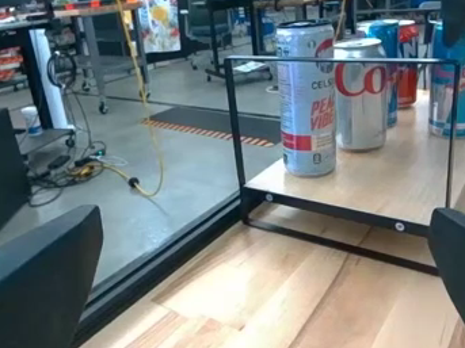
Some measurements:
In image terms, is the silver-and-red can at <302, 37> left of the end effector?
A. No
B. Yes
A
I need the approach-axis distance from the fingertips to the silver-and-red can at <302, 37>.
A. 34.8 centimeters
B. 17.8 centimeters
A
